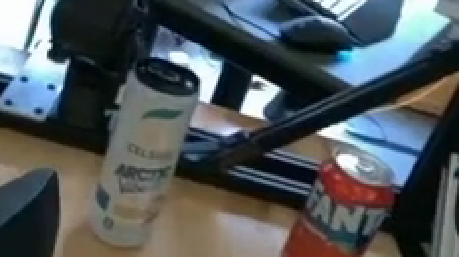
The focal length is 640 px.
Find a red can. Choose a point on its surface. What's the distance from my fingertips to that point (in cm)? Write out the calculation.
Where the fingertips would meet: pixel (254, 196), depth ≈ 11.0 cm
Red can: pixel (351, 196), depth ≈ 51.8 cm
Forward = object depth − fingertip depth = 51.8 − 11.0 = 40.8 cm
Right of the fingertips ≈ 11.6 cm
Down from the fingertips ≈ 7.2 cm
Total distance = √(forward² + right² + down²) = √(40.8² + 11.6² + 7.2²) = 43.0 cm
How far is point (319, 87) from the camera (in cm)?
84.3
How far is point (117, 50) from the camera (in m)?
0.607
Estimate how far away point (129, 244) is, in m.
0.539
